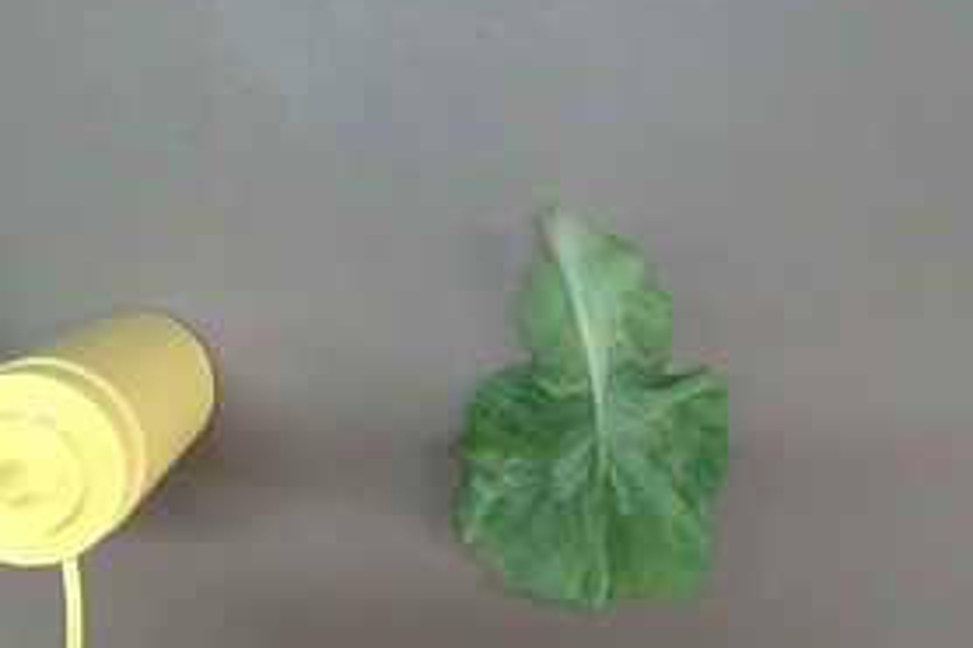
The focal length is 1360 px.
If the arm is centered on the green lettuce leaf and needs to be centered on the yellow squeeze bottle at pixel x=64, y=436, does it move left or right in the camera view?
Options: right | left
left
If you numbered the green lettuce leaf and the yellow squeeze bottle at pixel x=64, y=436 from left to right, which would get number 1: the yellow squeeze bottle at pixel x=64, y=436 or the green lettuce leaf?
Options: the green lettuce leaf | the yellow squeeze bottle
the yellow squeeze bottle
